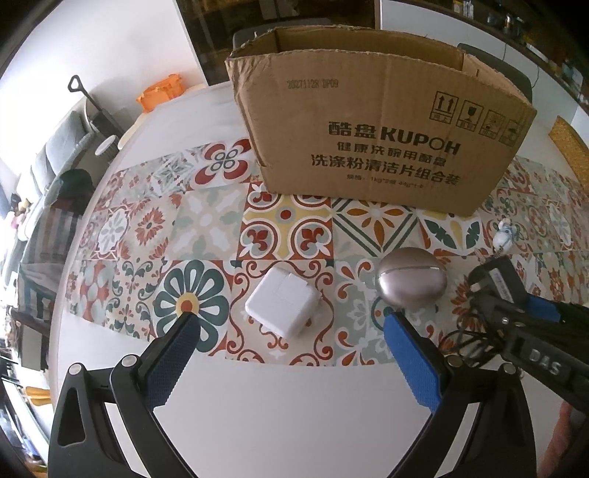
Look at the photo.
Is the distance from the camera to the spot at 346,306 greater than the distance to the spot at 423,95? (Y/N)
=> Y
How far away from the viewer does the spot at 325,335 sit? Roughly is fine.
=> about 7 inches
How far away from the viewer does the spot at 353,439 sit? Roughly is fine.
=> about 5 inches
Which is nearer to the camera, would you say: the spot at 395,77 or the spot at 373,183?
=> the spot at 395,77
What's the 3D distance the spot at 353,439 to the spot at 325,335? Roughly is fine.
=> about 4 inches
